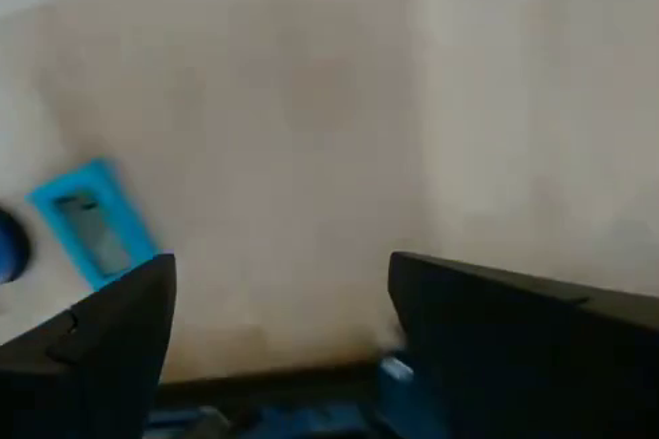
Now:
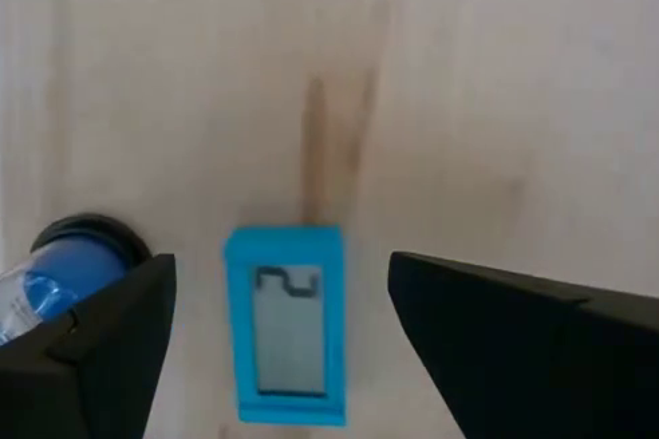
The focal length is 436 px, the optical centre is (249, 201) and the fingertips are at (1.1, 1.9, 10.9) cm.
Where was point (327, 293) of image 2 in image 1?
[104, 203]
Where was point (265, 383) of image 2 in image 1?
[104, 270]
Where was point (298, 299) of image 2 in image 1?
[89, 210]
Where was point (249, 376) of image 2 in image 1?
[90, 267]
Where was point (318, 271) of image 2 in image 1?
[92, 190]
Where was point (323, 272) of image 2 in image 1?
[97, 190]
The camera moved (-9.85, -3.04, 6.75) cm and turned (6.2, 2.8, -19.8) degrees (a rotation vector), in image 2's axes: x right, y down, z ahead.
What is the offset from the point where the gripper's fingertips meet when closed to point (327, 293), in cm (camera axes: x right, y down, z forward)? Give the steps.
In image 1: (104, 203)
Lens distortion: small
With the camera's turn undone = (104, 203) rotated by (-6.2, -2.8, 19.8) degrees = (80, 196)
Parallax in x = 80 − 327 = -247 px
Pixels from centre = 80 − 249 = -169 px
Depth = (focal length × move right − pixels from centre × move ahead) ÷ parallax = (436 × (-9.85) − (-169) × 6.75) ÷ (-247) = (-4294.6 − (-1140.75)) ÷ (-247) = -3153.85 ÷ (-247) = 12.8 cm
Right of the camera = (x − centre x) × depth ÷ focal length = (327 − 249) × 12.8 ÷ 436 = 2.3 cm
Down from the camera = (y − centre y) × depth ÷ focal length = (293 − 201) × 12.8 ÷ 436 = 2.7 cm
From the fingertips = (right, down, depth) − fingertips = (2.3, 2.7, 12.8) − (1.1, 1.9, 10.9) = (1.2, 0.8, 1.9) cm
Between the fingers? maybe
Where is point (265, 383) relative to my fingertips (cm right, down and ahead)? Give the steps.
In image 1: (104, 270)
Lens distortion: small
With the camera's turn undone = (104, 270) rotated by (-6.2, -2.8, 19.8) degrees = (54, 261)
Parallax in x = 54 − 265 = -211 px
Pixels from centre = 54 − 249 = -195 px
Depth = (focal length × move right − pixels from centre × move ahead) ÷ parallax = (436 × (-9.85) − (-195) × 6.75) ÷ (-211) = (-4294.6 − (-1316.25)) ÷ (-211) = -2978.35 ÷ (-211) = 14.1 cm
Right of the camera = (x − centre x) × depth ÷ focal length = (265 − 249) × 14.1 ÷ 436 = 0.5 cm
Down from the camera = (y − centre y) × depth ÷ focal length = (383 − 201) × 14.1 ÷ 436 = 5.9 cm
From the fingertips = (right, down, depth) − fingertips = (0.5, 5.9, 14.1) − (1.1, 1.9, 10.9) = (-0.6, 4.0, 3.2) cm
Between the fingers? no
